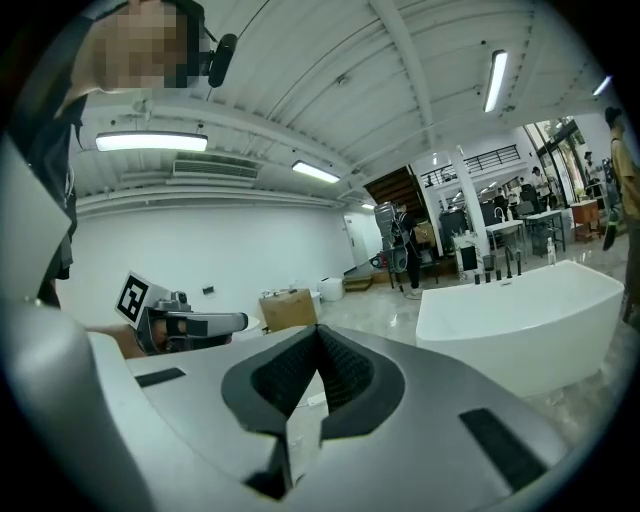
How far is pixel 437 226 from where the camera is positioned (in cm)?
292.3

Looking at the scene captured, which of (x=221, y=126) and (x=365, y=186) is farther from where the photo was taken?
(x=365, y=186)

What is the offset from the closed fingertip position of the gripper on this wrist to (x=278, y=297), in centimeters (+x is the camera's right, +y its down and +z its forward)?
(-66.8, 67.9, 226.4)

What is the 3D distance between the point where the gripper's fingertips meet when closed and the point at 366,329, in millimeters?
2126

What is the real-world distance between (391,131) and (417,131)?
1.487ft

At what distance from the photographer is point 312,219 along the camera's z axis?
161.16 inches

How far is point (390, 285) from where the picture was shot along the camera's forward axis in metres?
3.326

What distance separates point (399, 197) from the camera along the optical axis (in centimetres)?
399.0

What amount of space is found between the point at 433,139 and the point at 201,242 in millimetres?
4603

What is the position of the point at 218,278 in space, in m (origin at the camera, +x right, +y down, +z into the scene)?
(-1.663, 0.424, 2.203)

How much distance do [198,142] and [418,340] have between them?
2452 millimetres

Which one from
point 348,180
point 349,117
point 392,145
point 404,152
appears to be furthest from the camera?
point 348,180

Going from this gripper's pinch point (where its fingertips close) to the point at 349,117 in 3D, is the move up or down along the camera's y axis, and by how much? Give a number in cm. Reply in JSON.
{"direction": "up", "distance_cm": 196.5}

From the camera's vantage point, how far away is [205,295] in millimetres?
2001

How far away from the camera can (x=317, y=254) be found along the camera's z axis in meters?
3.946

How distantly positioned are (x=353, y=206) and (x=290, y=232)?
345.5 cm

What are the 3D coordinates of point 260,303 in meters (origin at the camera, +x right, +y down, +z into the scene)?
(-1.096, 0.939, 2.616)

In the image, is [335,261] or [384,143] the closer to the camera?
[384,143]

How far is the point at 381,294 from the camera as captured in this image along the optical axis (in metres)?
2.982

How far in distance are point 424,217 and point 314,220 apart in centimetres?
327.2

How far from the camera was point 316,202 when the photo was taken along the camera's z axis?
376.2 cm

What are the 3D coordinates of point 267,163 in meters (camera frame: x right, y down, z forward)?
(-0.828, -1.412, 2.129)

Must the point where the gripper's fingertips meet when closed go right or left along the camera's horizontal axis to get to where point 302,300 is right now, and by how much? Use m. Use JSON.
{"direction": "left", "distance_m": 0.270}

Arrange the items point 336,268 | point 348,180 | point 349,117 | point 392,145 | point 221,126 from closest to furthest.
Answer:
point 221,126, point 349,117, point 392,145, point 348,180, point 336,268

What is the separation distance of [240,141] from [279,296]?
2.406m

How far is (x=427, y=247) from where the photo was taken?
2652 mm
